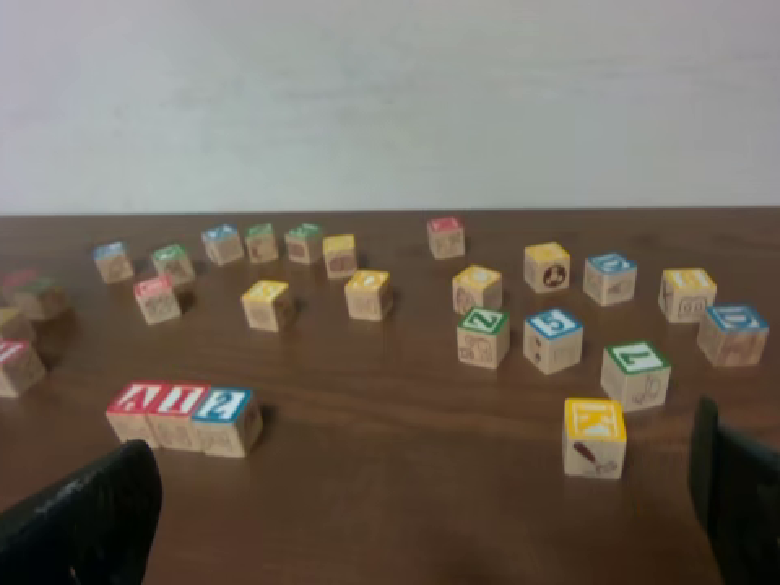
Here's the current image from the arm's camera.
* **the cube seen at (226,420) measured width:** 0.043 m.
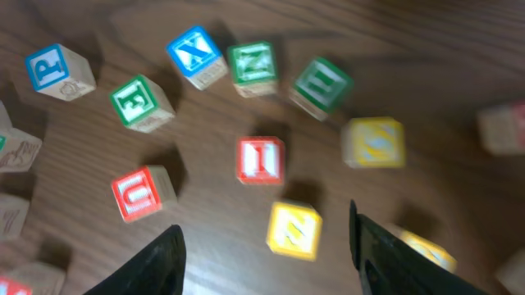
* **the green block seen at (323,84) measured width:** 0.033 m.
